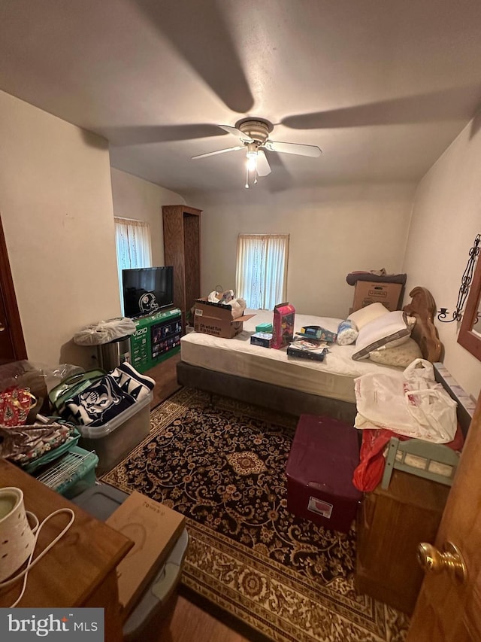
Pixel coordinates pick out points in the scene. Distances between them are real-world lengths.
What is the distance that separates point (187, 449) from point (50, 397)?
1035 millimetres

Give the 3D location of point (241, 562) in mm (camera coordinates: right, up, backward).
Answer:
(6, -1235, -1316)

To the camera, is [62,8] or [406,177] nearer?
[62,8]

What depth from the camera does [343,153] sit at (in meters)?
2.48

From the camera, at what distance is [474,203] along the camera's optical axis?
1.58 meters

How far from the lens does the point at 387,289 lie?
325cm

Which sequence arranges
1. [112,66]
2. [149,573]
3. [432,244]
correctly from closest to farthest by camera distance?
[149,573], [112,66], [432,244]

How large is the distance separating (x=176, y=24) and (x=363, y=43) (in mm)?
861

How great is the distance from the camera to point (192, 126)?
6.75ft

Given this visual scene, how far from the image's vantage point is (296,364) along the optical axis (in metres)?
2.12

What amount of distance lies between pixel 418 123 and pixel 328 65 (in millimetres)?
987

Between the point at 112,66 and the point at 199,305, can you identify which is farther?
the point at 199,305

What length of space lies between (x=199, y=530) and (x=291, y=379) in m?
1.18

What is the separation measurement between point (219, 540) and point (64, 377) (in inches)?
60.3

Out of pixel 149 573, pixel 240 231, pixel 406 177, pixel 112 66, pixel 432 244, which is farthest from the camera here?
pixel 240 231

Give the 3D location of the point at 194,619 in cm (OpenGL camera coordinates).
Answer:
(-20, -130, -112)

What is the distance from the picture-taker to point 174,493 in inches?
65.6

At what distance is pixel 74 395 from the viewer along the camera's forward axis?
1.77 metres

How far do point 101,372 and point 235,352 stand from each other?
1144mm

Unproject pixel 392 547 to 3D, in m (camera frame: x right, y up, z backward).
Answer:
(0.65, -0.97, -1.11)

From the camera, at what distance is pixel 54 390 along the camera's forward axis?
179 centimetres

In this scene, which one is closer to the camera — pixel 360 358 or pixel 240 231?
pixel 360 358

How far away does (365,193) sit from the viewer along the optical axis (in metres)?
3.51
